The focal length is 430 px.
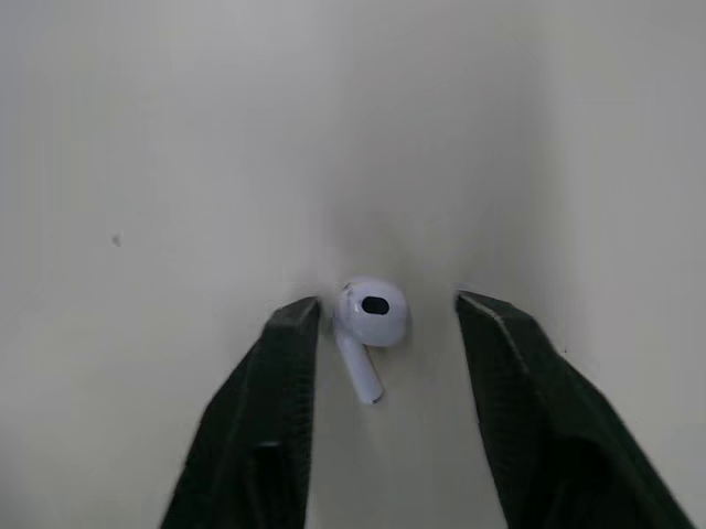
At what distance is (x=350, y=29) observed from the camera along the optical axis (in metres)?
0.090

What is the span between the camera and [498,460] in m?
0.075

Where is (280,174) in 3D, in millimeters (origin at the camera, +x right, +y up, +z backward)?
(-16, 20, -95)

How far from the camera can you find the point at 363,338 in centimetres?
10.1

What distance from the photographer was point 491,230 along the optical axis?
0.100 m

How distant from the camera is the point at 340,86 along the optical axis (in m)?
0.092

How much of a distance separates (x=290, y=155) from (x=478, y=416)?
0.068 m

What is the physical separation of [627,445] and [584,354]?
5.2cm

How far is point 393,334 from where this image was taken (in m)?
0.101

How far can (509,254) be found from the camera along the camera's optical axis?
102 mm

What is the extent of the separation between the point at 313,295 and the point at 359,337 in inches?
0.56

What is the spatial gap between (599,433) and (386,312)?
5.0 centimetres

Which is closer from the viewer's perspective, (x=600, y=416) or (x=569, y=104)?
(x=600, y=416)

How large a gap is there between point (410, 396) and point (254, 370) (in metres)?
0.049

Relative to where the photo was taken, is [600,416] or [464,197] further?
[464,197]

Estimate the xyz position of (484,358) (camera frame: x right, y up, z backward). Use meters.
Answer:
(0.024, -0.017, -0.080)

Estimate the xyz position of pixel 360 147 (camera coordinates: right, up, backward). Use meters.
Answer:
(0.001, 0.026, -0.095)

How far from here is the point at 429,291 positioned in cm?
10.2

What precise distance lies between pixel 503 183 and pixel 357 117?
0.036 m

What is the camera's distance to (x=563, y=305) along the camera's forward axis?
10.6 cm

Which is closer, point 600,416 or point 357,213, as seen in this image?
point 600,416
